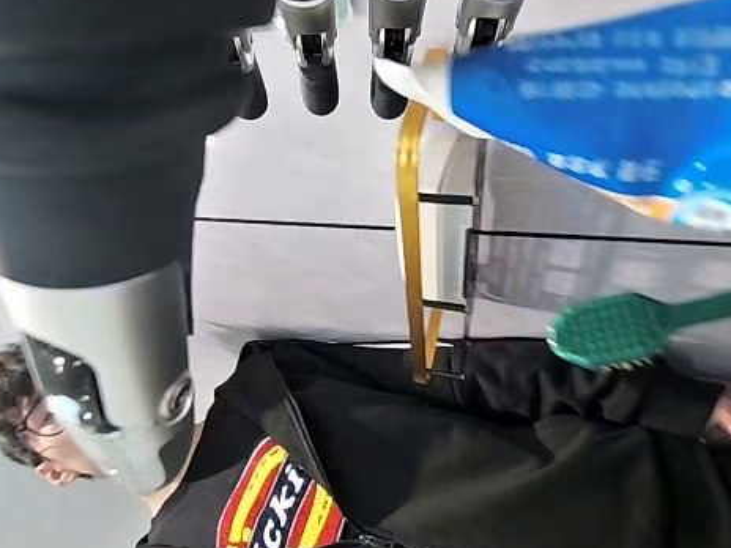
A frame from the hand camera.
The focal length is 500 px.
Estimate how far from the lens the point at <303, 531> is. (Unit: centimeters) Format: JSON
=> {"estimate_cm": 42.5}
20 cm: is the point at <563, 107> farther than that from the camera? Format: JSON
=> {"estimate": false}
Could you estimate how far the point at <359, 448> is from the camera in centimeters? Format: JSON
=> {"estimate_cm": 44.5}
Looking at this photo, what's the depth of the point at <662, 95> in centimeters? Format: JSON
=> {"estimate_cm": 10.5}
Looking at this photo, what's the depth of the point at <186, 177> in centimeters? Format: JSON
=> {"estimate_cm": 6.2}
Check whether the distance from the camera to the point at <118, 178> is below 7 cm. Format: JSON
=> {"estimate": true}
